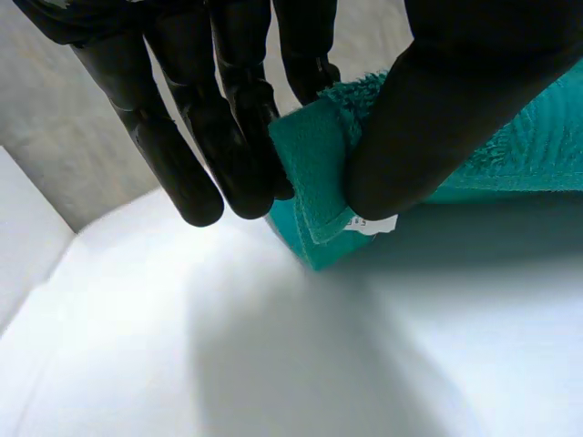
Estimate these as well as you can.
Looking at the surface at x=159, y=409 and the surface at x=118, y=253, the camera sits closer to the surface at x=159, y=409.
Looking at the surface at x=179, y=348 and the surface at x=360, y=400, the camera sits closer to the surface at x=360, y=400.
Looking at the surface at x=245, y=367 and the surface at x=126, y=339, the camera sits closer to the surface at x=245, y=367.
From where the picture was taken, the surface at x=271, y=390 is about 6.1 inches away.
